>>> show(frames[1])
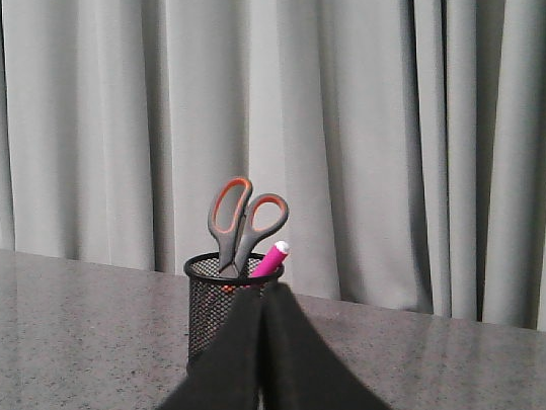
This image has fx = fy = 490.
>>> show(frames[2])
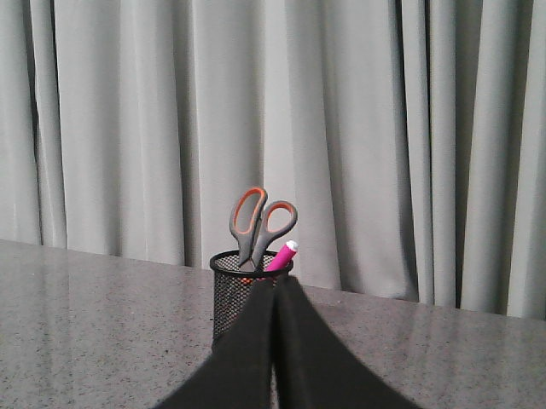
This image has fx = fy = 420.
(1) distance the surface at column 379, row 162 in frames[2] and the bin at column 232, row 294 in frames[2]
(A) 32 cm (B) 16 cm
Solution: A
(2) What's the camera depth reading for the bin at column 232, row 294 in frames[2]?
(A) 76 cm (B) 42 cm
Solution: B
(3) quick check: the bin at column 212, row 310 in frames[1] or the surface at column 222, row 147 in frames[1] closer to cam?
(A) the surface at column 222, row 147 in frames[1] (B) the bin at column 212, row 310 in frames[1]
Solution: B
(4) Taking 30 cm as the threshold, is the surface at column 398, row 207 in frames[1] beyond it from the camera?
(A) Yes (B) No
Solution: A
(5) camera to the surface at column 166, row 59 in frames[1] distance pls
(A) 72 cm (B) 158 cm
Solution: A
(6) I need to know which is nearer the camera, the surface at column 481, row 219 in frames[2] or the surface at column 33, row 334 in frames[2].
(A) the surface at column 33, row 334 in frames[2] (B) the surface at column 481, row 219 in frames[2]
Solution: A
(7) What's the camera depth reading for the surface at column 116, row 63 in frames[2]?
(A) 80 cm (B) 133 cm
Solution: A
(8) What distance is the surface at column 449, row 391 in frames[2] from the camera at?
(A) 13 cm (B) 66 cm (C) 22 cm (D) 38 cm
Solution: D
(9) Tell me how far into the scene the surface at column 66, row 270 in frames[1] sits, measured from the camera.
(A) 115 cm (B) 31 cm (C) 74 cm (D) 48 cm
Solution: C
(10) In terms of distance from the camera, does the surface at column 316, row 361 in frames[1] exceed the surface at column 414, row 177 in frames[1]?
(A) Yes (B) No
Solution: B
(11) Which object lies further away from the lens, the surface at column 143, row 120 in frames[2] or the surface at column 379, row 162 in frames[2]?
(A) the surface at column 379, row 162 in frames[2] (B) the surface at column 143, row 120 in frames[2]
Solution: B
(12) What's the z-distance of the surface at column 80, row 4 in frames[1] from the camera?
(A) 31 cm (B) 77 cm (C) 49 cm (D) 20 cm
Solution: B
